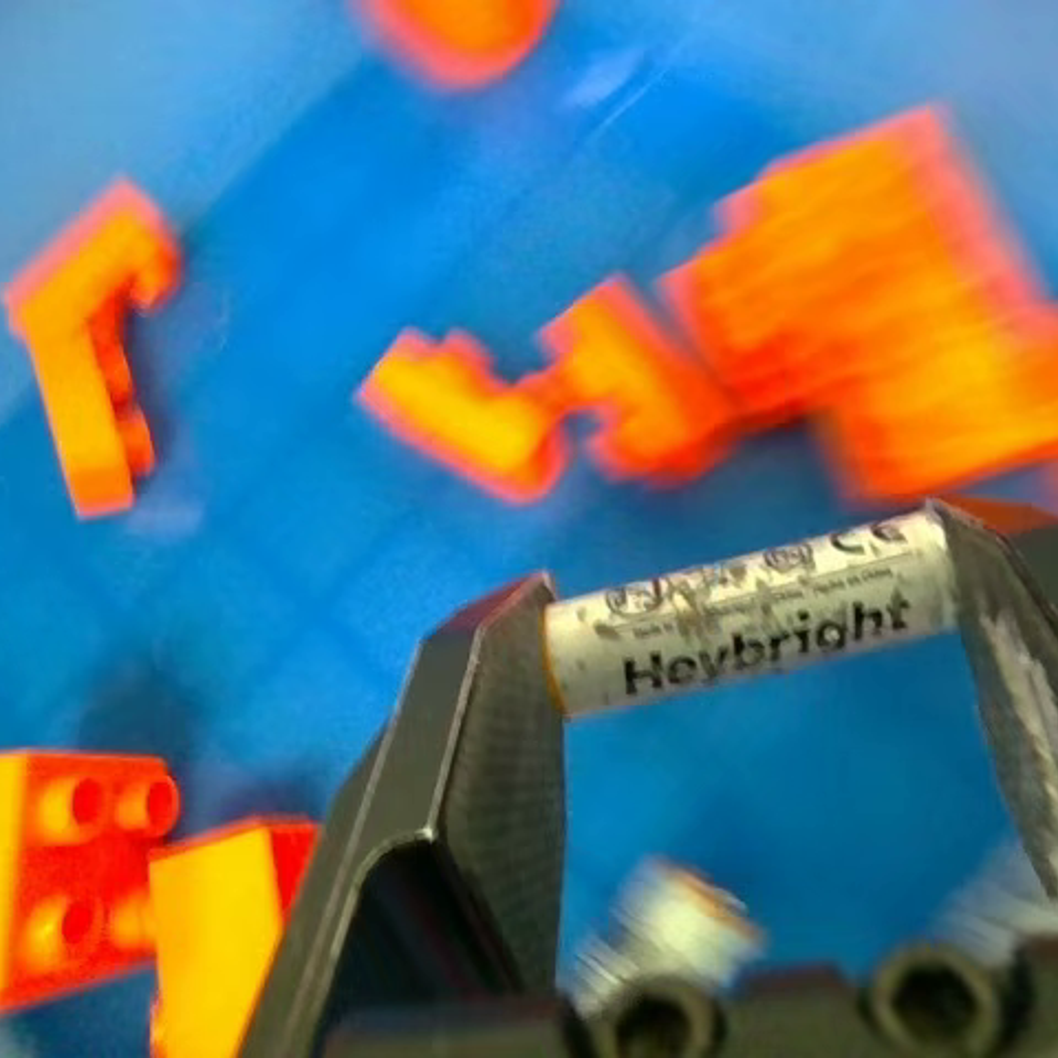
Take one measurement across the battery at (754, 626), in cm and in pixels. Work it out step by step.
Physical size ≈ 1.3 cm
Endpoints: (738, 557), (765, 673)
Size in the image = √((765 - 738)² + (673 - 557)²) = 119 px
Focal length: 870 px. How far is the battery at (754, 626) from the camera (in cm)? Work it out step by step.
Distance from the camera = focal length · physical size / size in the image = 870 · 1.3 / 119 = 9.5 cm
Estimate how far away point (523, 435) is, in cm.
15.1
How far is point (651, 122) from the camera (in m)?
0.183
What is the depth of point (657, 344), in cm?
16.0
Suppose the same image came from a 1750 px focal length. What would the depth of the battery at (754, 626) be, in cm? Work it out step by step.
Distance from the camera = focal length · physical size / size in the image = 1750 · 1.3 / 119 = 19.1 cm
